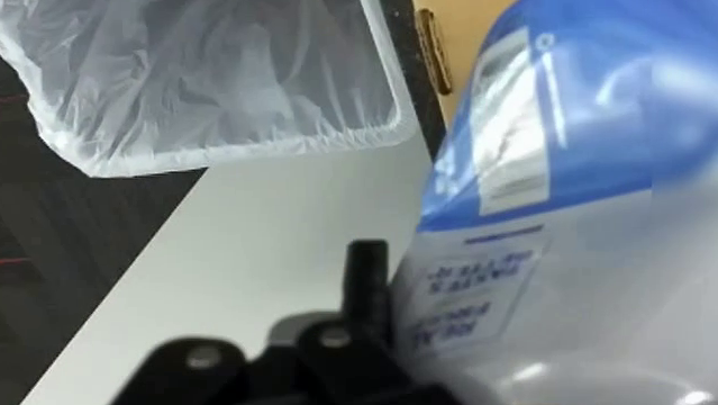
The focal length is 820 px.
If I'm looking through this camera, how far away is pixel (446, 92)? [cm] A rough figure will do.
34 cm.
Now determine: pixel (485, 73) or pixel (73, 290), which is farther from the camera?
Pixel (73, 290).
What's the depth of pixel (611, 83) in this frame? [cm] A rough figure will do.
14 cm.
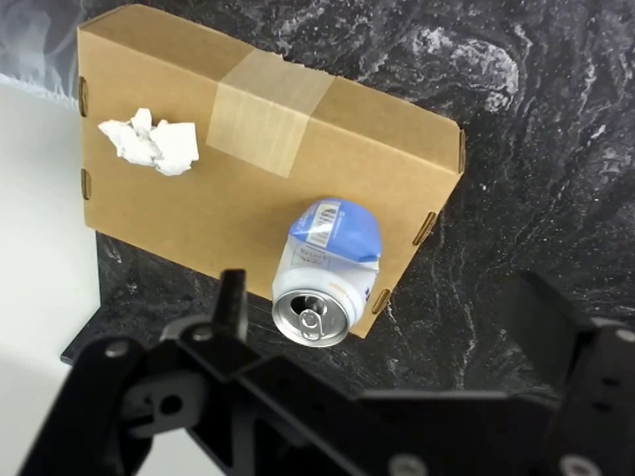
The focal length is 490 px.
If I'm looking through this camera, how far away is pixel (311, 250)? [cm] A rough figure will do.
36 cm.
Now determine: pixel (425, 443) or pixel (180, 133), which is farther from the camera?
Pixel (180, 133).
What's the depth of pixel (98, 200) in this frame? [cm] A rough figure will do.
47 cm.
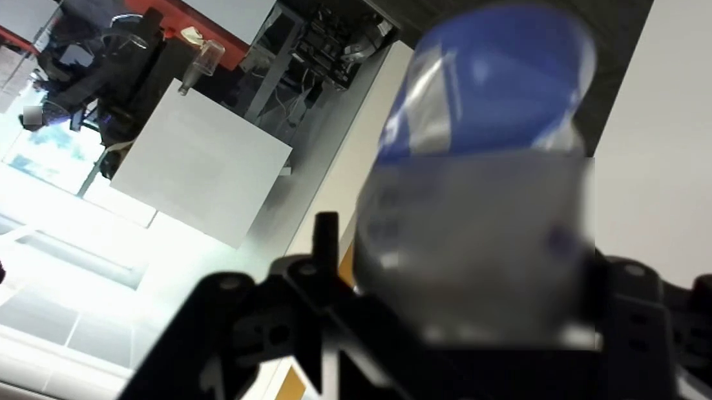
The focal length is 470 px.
If I'm looking through this camera, how far away is pixel (586, 259)? [cm] A rough figure will do.
13 cm.
Now determine: pixel (68, 373) or pixel (296, 16), which is farther from the camera?
Pixel (68, 373).
What's the depth of pixel (314, 252) in this frame? [cm] A rough figure will do.
13 cm.
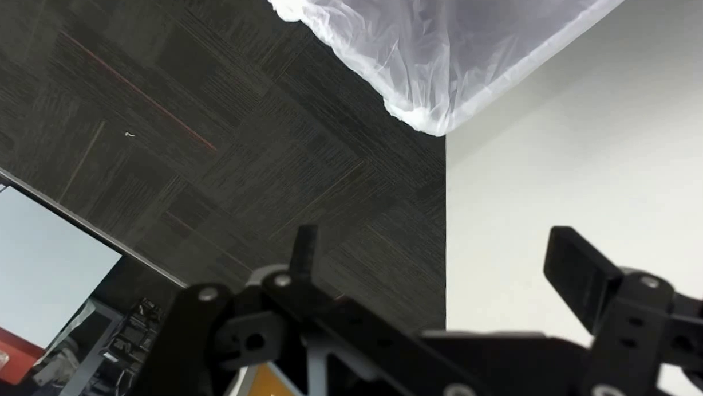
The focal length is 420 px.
If I'm looking through this camera, how far away is pixel (523, 116)? [cm] A rough figure will do.
85 cm.
Now determine: pixel (639, 376) or pixel (590, 51), which is farther from the camera?
Pixel (590, 51).
What's the depth of pixel (226, 55) in this frame? [cm] A rough figure will do.
138 cm.
